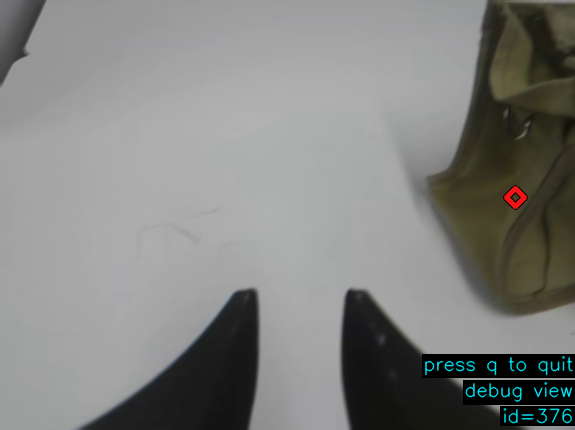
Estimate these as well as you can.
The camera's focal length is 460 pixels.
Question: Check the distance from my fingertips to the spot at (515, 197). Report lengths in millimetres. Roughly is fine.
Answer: 248 mm

